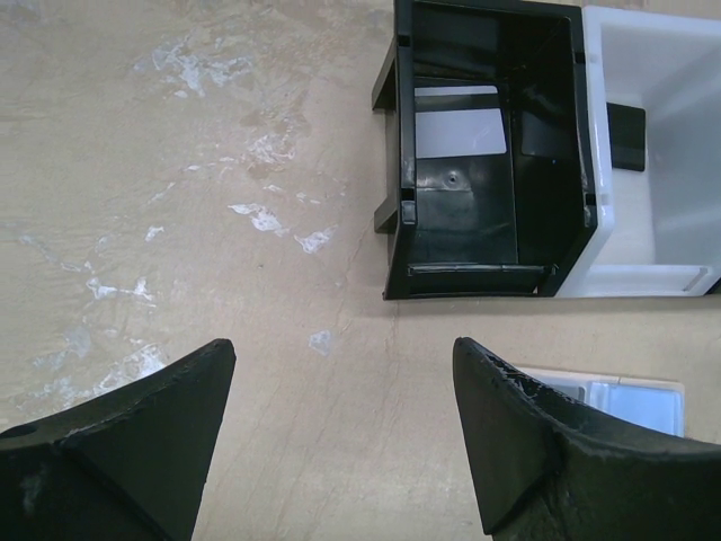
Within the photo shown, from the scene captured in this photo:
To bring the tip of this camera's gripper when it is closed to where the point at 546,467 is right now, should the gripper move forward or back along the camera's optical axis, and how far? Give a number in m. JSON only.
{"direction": "back", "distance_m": 0.074}

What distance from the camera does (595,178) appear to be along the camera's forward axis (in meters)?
0.26

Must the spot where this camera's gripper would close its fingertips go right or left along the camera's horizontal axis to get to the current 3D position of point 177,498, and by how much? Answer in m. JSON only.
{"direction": "left", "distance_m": 0.036}

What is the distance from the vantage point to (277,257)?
11.88 inches

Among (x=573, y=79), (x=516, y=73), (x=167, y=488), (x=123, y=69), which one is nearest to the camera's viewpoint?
(x=167, y=488)

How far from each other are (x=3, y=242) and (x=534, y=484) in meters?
0.33

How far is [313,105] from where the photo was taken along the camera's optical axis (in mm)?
316

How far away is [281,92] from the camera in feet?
1.03

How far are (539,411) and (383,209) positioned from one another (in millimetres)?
209

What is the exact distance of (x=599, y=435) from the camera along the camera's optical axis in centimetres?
6.8

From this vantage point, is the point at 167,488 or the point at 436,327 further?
the point at 436,327

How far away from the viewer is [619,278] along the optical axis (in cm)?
29.5

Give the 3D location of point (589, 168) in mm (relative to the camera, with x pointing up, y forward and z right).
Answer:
(63, 258, 133)

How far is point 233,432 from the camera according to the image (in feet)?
0.94

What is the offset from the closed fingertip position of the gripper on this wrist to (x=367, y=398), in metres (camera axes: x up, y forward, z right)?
(-0.061, 0.155, 0.009)

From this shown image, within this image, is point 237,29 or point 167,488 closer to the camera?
point 167,488

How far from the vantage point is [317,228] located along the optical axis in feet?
1.01

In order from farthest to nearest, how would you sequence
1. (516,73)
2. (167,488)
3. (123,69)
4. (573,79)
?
1. (516,73)
2. (123,69)
3. (573,79)
4. (167,488)

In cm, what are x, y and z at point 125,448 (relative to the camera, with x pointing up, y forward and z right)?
(-3.2, 7.9, -4.4)

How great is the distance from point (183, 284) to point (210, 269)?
0.065 feet

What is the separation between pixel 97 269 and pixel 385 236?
19.3 centimetres

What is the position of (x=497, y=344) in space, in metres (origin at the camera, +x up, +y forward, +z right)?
(-0.051, 0.322, 0.096)

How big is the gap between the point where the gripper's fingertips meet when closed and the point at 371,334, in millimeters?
160

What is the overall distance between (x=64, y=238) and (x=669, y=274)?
40.6cm

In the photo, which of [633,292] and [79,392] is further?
[633,292]

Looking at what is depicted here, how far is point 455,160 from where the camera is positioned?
327 mm

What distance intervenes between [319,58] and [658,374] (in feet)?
1.17
